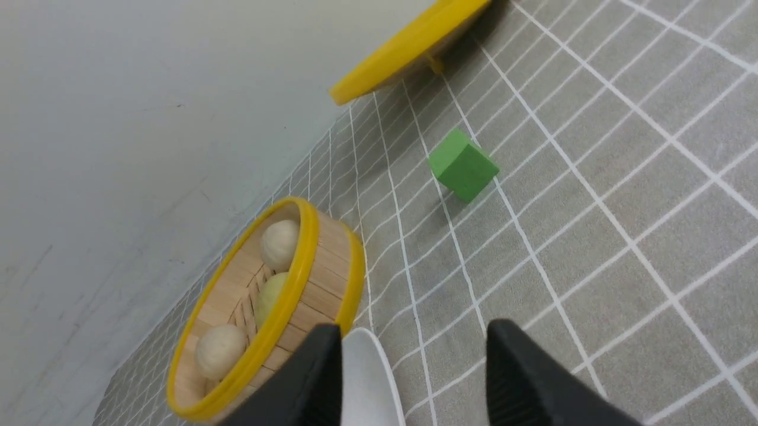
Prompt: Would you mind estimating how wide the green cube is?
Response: Close to 4.7cm.

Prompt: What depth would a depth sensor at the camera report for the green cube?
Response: Looks like 38.8cm.

